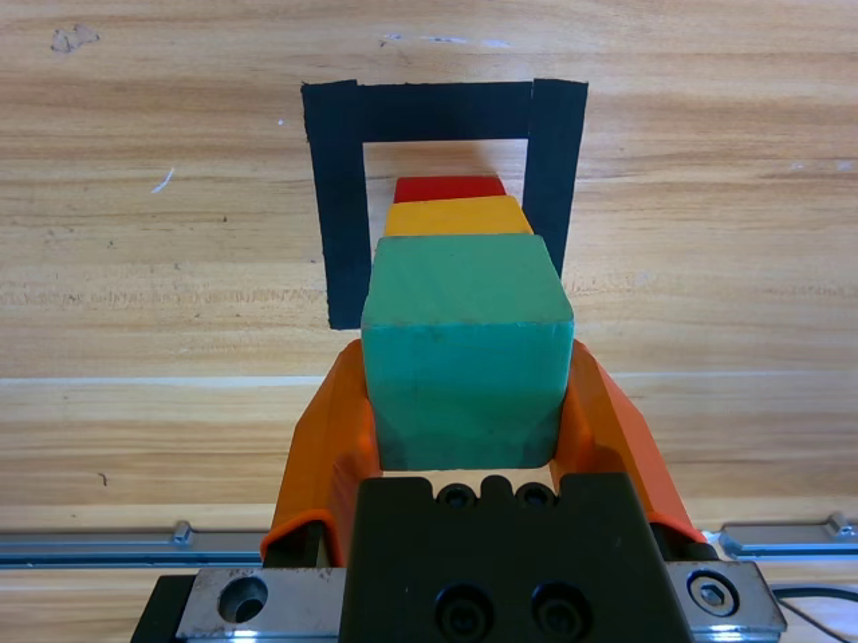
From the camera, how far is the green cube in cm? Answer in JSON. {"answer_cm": 9.8}
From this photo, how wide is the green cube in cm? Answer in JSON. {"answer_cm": 4.0}
